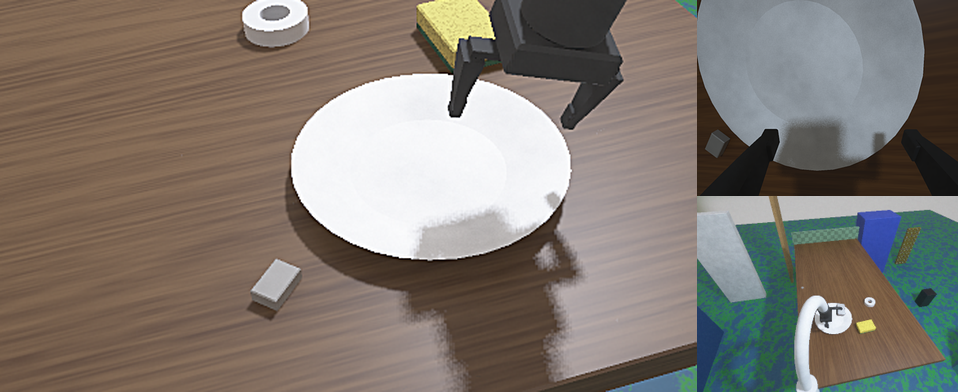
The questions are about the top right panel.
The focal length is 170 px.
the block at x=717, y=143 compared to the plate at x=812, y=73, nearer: The plate.
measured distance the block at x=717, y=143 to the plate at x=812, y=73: 16.3 centimeters.
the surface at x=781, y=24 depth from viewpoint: 16.3 centimeters.
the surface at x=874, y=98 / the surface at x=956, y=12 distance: 9.2 centimeters.
